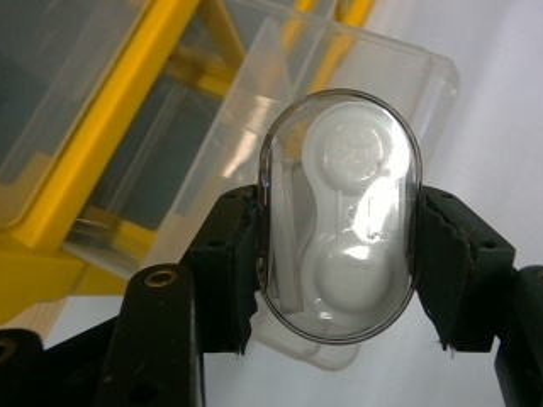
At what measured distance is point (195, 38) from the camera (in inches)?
8.02

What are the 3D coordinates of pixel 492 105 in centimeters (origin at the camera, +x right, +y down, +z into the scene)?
(19.8, -8.7, 31.2)

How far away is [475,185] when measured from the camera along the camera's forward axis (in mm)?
300

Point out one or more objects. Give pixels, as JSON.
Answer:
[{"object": "clear oval case", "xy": [340, 217]}]

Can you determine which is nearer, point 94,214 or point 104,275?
point 104,275

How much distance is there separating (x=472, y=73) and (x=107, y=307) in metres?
0.394

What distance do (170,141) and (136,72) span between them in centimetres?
10.1

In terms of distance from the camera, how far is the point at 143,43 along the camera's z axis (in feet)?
0.442

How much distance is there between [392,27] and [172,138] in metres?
0.251

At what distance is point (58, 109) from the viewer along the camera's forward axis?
0.440 ft

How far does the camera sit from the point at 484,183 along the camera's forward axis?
299 millimetres

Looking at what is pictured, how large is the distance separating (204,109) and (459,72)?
0.792 ft

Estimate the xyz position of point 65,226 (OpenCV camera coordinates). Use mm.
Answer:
(-71, 8, 133)

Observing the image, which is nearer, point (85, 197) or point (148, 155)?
point (85, 197)

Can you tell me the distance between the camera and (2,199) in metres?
0.128

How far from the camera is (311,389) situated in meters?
0.291

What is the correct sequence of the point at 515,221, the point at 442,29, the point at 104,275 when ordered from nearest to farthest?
the point at 104,275, the point at 515,221, the point at 442,29

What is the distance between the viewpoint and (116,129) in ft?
0.447
